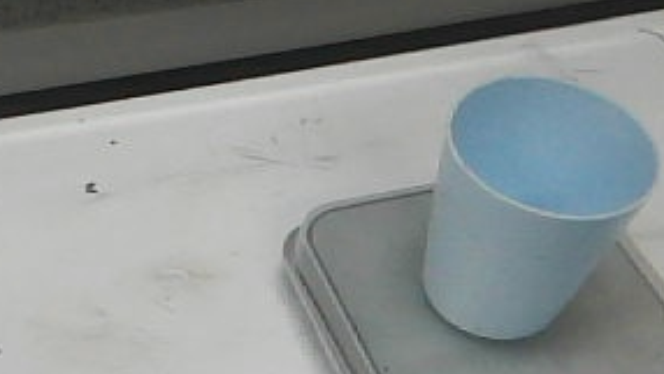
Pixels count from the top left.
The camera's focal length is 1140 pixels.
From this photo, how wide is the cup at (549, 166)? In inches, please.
2.7 in
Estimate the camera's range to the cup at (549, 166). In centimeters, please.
44.8 cm
